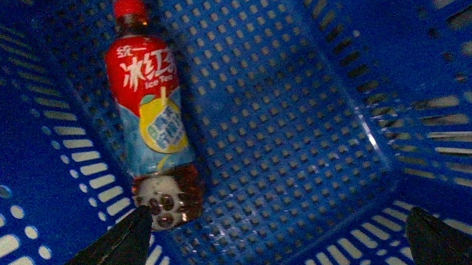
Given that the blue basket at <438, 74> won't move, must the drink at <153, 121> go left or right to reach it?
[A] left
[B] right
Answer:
[B] right
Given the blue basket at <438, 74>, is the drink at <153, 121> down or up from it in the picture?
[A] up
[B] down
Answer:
[B] down
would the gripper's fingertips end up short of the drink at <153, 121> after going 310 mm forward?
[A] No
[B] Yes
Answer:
[A] No
